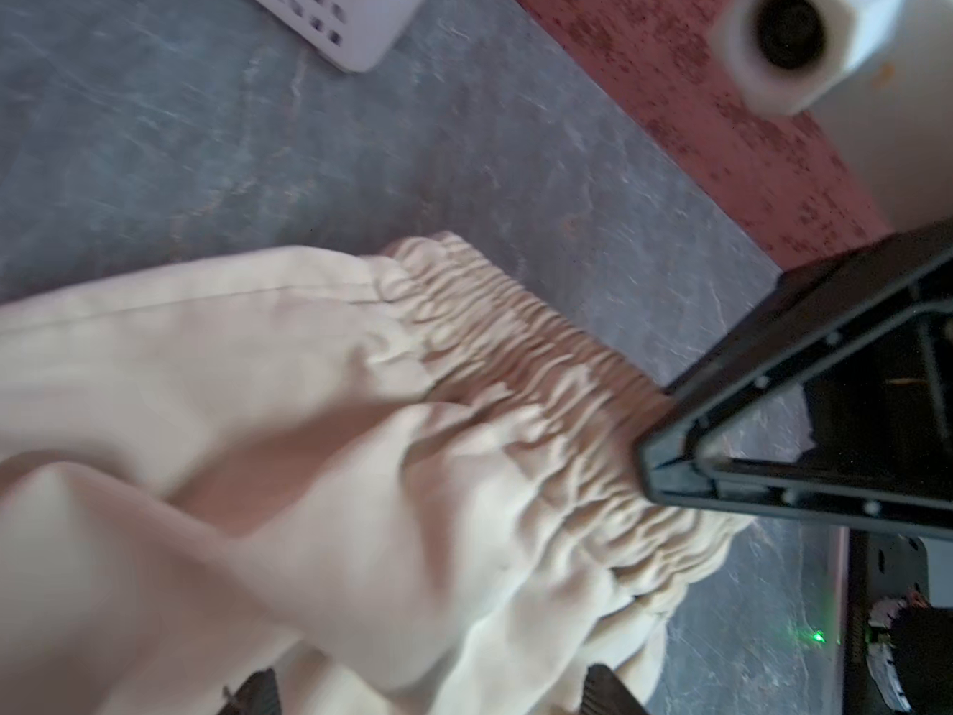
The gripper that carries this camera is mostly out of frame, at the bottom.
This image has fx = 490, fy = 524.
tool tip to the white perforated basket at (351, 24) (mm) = 264
